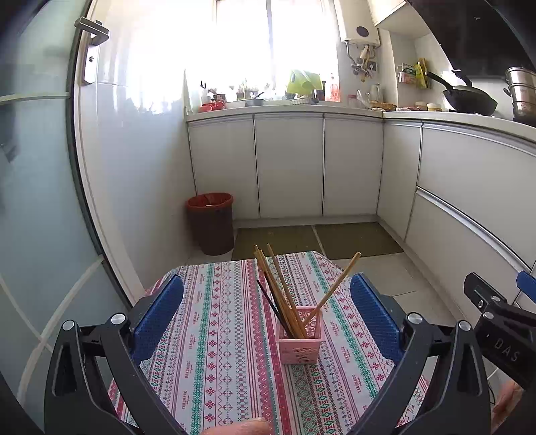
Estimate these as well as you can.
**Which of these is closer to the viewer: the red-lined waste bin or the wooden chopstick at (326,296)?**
wooden chopstick

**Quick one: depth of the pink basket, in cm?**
29.9

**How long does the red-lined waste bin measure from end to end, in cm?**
37.3

